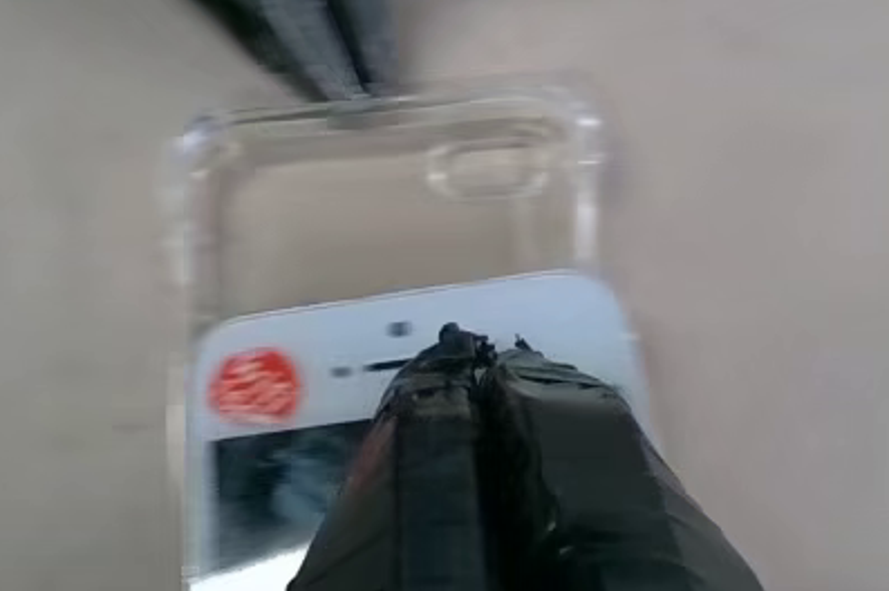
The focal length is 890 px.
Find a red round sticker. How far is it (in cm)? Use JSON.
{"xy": [256, 381], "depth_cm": 10.6}
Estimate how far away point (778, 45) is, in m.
0.118
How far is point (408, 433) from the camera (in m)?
0.075
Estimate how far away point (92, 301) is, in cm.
11.6
